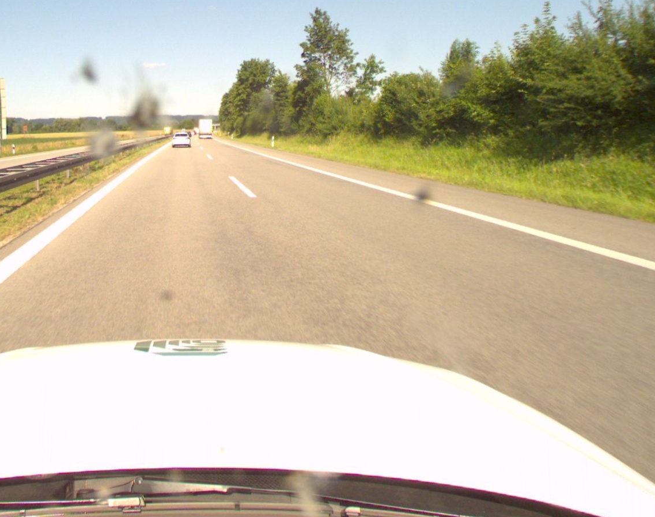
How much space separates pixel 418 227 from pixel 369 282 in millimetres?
3544

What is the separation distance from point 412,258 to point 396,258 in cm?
17

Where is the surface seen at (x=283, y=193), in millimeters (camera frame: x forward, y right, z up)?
(13771, -1096, 1497)

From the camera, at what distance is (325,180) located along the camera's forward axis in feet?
58.1

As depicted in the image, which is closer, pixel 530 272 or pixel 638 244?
pixel 530 272

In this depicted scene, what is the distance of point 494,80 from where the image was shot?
75.3 feet

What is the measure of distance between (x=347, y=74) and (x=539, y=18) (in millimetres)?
36188

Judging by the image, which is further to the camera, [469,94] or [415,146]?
[415,146]

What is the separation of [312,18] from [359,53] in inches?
218

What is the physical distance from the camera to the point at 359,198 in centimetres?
1320

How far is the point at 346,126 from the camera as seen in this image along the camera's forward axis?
42565 mm

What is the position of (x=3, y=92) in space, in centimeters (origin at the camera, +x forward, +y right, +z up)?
(4502, -2979, 1438)

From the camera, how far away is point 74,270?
19.0ft

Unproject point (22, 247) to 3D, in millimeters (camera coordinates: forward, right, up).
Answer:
(6808, -3988, 31)

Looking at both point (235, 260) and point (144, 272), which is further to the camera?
point (235, 260)

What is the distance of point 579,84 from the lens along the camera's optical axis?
16.9m

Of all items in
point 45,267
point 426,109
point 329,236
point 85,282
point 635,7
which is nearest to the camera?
point 85,282

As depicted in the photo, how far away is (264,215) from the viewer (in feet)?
33.7

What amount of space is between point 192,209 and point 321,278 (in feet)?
17.7

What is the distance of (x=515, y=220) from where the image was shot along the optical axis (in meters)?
10.7

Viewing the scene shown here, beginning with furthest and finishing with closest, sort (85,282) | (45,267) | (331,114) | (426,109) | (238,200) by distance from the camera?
(331,114), (426,109), (238,200), (45,267), (85,282)

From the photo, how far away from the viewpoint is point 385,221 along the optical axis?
391 inches

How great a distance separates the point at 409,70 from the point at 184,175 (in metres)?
17.1
